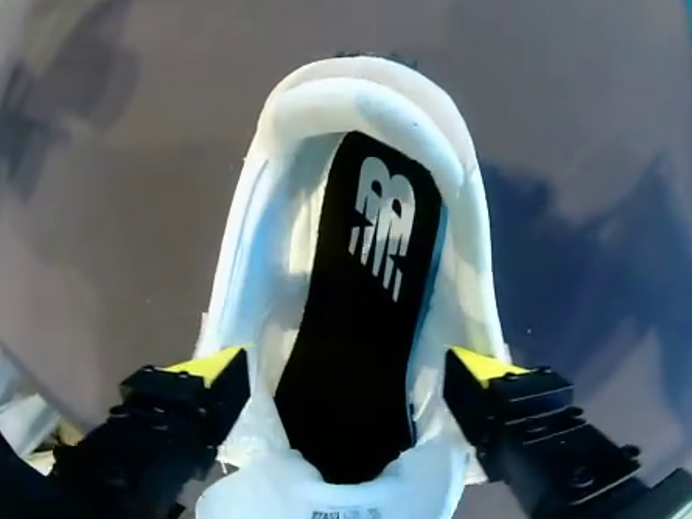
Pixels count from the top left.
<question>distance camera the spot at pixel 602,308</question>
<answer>17.7 cm</answer>
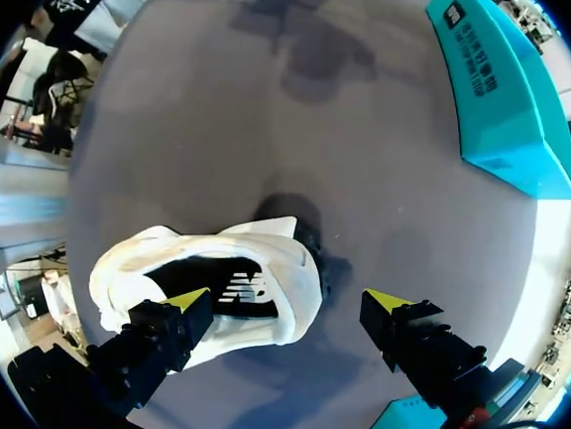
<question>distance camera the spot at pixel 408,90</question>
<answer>20.1 cm</answer>
